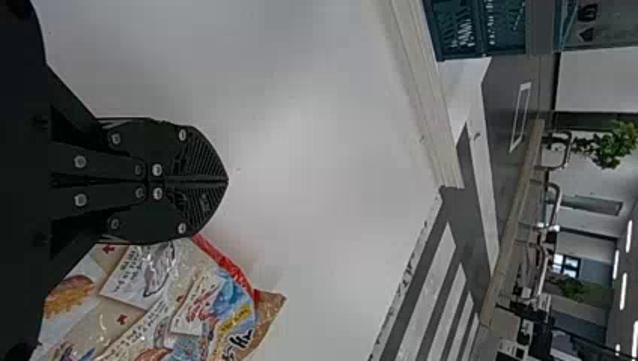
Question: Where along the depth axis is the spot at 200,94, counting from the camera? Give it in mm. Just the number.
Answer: 217

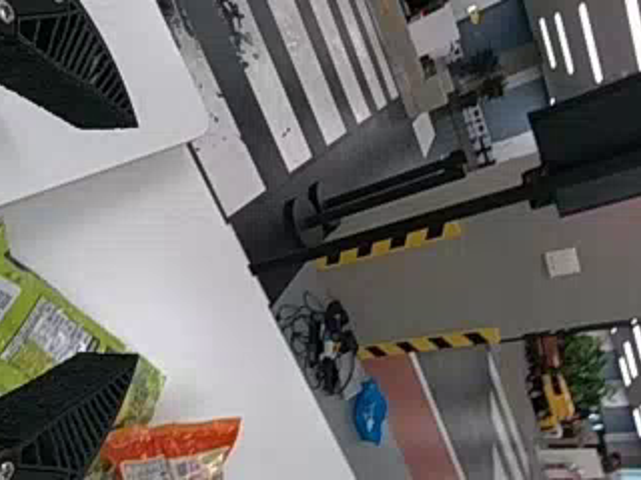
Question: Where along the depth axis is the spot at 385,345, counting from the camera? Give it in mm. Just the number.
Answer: 2515

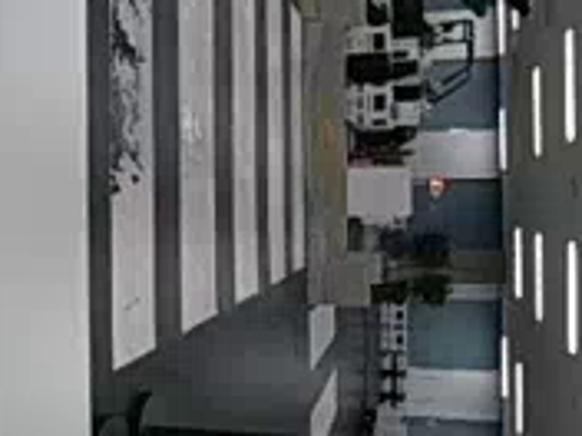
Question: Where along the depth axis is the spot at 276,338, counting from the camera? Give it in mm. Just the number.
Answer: 5222

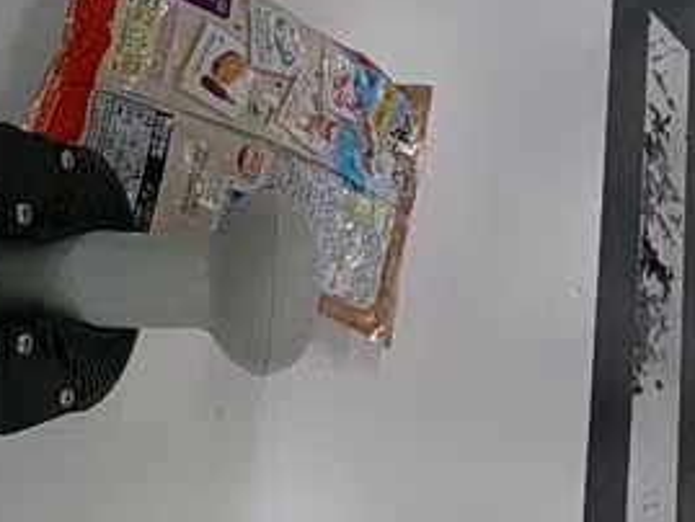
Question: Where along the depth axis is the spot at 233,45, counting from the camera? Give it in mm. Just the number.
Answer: 278

